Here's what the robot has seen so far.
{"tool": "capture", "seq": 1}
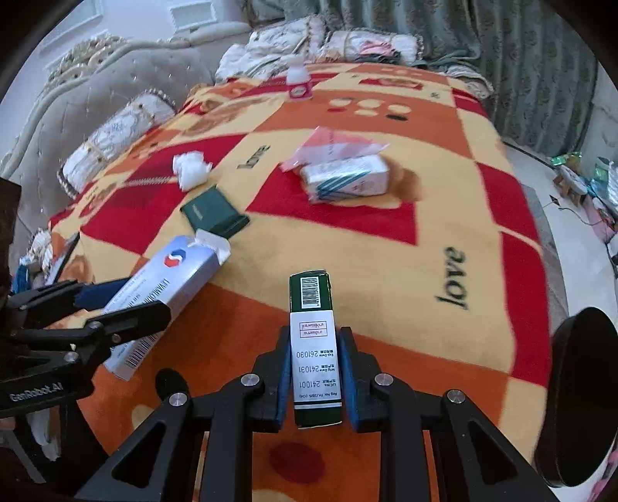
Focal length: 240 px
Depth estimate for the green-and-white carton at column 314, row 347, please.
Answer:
0.094 m
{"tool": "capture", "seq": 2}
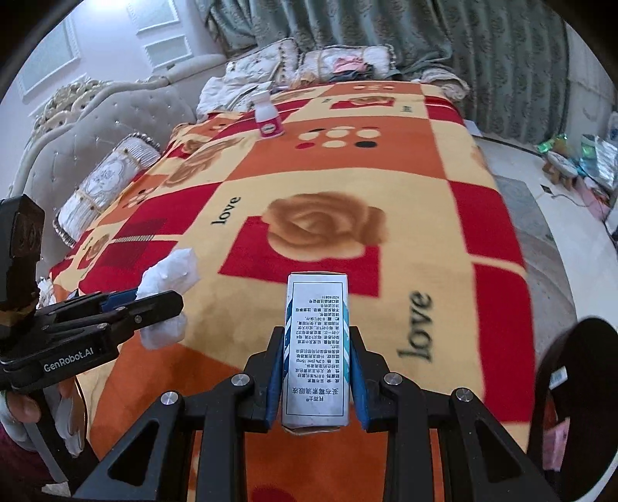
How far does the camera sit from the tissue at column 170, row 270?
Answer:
0.153 m
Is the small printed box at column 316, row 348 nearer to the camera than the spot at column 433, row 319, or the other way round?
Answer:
the small printed box at column 316, row 348
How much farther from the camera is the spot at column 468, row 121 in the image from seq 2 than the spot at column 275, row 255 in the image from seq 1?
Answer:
0.827 m
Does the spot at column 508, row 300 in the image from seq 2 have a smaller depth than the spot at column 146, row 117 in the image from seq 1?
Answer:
yes
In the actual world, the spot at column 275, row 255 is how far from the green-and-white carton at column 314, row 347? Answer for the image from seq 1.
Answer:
0.105 m
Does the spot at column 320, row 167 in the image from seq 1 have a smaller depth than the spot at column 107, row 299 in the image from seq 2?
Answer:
no
